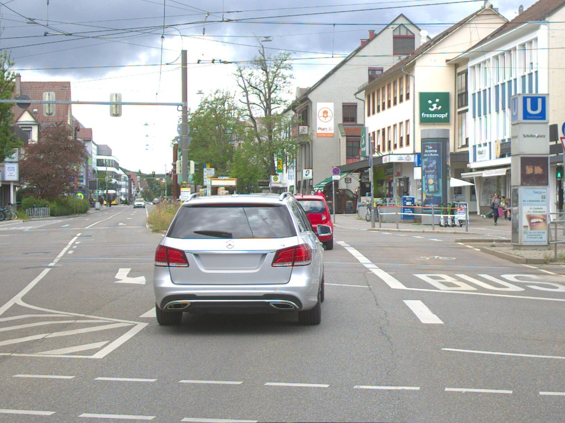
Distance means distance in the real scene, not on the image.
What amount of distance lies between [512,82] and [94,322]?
5631 cm

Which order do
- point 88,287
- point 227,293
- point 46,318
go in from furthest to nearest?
point 88,287, point 46,318, point 227,293

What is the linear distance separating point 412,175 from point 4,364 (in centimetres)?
6989

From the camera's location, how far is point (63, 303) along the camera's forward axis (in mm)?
16670

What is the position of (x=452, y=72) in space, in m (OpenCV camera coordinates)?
(10.87, -8.89, 77.35)

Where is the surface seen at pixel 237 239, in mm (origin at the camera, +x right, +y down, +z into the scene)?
(-460, 284, 12292)

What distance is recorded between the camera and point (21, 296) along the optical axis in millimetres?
18149

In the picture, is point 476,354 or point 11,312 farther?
point 11,312

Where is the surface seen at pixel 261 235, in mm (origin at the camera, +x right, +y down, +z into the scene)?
(-213, 241, 12243)

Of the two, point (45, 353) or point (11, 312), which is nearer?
point (45, 353)

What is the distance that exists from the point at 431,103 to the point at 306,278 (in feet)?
216

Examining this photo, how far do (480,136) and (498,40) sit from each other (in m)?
8.12

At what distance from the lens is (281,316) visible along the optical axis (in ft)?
40.6

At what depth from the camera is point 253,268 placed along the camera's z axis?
12334 mm

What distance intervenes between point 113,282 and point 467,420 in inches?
516

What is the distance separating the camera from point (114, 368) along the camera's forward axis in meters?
10.4

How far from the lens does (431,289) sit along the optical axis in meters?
18.7

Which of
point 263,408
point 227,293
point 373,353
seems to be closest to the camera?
point 263,408

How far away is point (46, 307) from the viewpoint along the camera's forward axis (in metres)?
16.0

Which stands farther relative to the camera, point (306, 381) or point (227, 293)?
point (227, 293)

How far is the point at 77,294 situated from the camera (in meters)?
18.3

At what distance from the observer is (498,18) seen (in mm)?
77602

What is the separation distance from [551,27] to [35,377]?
2117 inches
